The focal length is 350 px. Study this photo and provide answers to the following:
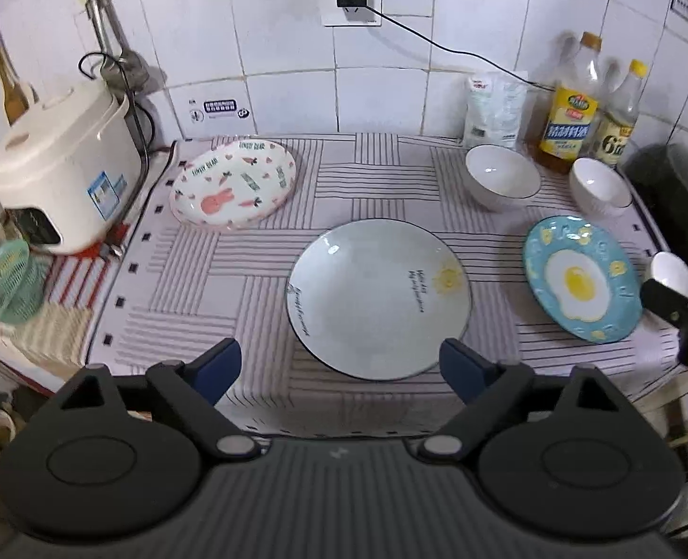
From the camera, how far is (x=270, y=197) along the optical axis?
1.618ft

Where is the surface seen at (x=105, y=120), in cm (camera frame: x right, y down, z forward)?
(-35.1, -23.0, 39.7)

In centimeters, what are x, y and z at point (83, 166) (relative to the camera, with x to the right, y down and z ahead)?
(-36.0, -15.2, 37.4)

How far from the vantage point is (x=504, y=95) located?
1.527 feet

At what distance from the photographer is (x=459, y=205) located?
48.3 centimetres

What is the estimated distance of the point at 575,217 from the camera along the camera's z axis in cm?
42.7

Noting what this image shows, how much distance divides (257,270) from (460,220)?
0.28m

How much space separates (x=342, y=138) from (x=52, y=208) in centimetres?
47.3

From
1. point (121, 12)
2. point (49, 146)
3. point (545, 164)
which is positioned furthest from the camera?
point (545, 164)

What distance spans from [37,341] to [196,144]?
1.415ft

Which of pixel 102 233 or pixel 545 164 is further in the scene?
pixel 545 164

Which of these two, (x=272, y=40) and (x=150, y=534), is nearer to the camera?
(x=150, y=534)

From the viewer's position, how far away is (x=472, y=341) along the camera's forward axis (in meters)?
0.37

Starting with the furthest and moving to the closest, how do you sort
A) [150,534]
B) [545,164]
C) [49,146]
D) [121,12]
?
[545,164]
[121,12]
[49,146]
[150,534]

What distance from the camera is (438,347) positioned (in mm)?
349

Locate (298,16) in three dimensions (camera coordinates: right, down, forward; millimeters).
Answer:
(-65, -381, 410)

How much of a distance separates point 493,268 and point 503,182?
0.16 metres

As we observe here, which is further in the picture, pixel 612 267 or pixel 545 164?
pixel 545 164

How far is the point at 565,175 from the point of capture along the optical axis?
1.728 feet

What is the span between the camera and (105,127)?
0.40 meters

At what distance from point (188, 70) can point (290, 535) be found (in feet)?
2.07

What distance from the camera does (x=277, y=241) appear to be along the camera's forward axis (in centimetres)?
45.7

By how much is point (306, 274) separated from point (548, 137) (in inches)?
18.09
